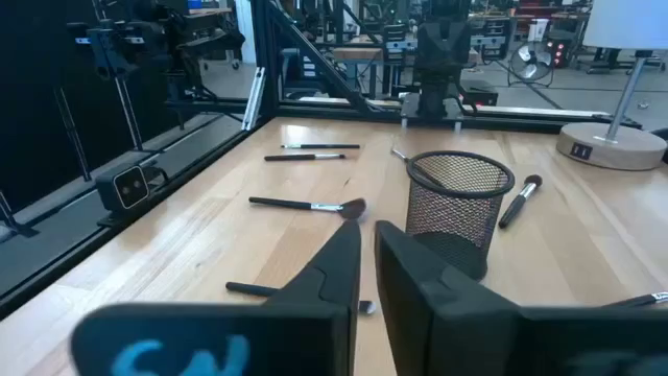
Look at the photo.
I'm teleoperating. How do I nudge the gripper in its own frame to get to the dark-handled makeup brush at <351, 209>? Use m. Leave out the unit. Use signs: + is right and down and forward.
[0.011, 0.127, 0.319]
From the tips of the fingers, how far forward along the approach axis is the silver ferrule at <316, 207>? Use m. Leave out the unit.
0.338
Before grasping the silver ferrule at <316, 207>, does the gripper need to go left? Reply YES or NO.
YES
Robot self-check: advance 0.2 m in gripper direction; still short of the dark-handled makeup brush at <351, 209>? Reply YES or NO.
YES
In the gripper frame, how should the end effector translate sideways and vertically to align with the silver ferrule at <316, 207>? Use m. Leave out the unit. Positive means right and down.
[-0.036, 0.132]
